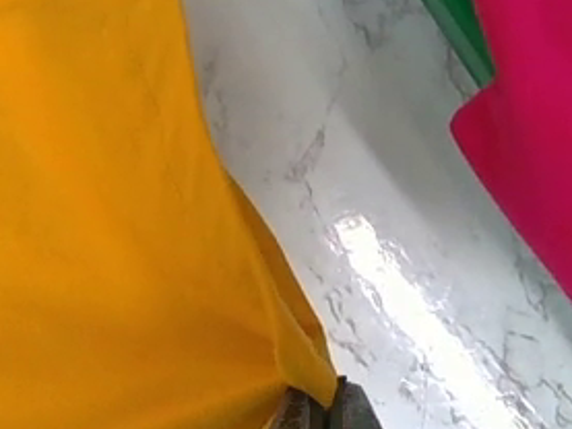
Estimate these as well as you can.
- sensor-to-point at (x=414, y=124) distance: 219 millimetres
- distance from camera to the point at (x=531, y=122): 135 millimetres
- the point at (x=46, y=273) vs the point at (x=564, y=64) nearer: the point at (x=564, y=64)
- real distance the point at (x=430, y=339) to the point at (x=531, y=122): 98 millimetres
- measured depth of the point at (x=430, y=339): 219 millimetres
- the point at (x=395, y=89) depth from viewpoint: 218 millimetres
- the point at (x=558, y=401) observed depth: 220 millimetres
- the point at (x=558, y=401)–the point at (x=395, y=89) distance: 98 millimetres
